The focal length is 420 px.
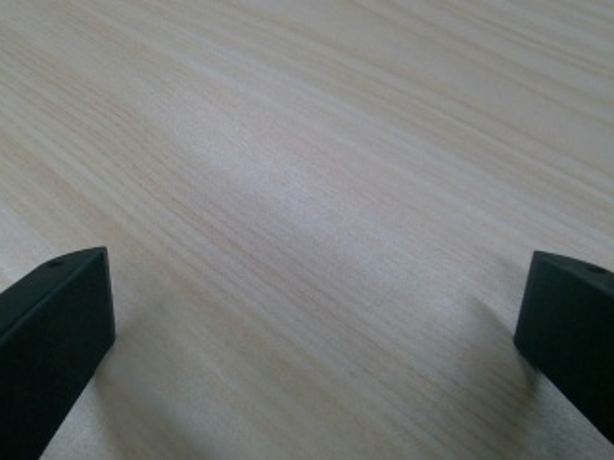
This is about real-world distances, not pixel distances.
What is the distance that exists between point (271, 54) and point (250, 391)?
10.6 centimetres

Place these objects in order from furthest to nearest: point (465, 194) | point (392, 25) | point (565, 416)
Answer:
point (392, 25) > point (465, 194) > point (565, 416)

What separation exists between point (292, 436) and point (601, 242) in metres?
0.092

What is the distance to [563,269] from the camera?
0.250 feet

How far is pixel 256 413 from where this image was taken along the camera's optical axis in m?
0.088

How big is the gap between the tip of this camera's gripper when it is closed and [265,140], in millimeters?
36

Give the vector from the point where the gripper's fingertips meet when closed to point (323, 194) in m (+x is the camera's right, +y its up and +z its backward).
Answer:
(0.005, 0.016, -0.002)

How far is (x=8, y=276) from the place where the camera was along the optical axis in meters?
0.097

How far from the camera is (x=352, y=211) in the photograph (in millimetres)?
113

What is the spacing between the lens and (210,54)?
137 mm

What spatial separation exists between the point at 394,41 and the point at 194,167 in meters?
0.083

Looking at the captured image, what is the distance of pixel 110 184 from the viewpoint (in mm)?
111

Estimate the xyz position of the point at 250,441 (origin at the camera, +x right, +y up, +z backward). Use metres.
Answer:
(-0.012, -0.044, -0.086)

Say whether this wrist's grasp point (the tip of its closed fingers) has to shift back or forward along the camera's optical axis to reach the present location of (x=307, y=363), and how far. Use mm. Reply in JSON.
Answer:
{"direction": "back", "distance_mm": 19}

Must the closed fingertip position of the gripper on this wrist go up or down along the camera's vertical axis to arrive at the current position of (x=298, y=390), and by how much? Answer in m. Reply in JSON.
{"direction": "down", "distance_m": 0.028}

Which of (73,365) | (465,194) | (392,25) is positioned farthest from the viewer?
(392,25)

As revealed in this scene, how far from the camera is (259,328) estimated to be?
0.317ft

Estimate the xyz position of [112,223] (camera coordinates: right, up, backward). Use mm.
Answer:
(-51, 2, -106)

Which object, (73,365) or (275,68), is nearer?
(73,365)

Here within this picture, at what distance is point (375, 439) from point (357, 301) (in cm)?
3.0

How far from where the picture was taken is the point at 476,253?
110 millimetres

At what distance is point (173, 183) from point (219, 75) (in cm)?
4.3

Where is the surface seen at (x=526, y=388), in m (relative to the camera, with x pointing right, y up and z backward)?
(0.048, -0.035, -0.095)

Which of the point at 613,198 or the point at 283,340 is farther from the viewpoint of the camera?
the point at 613,198

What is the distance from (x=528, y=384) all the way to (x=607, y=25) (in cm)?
13.3

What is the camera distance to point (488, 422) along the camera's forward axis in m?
0.091
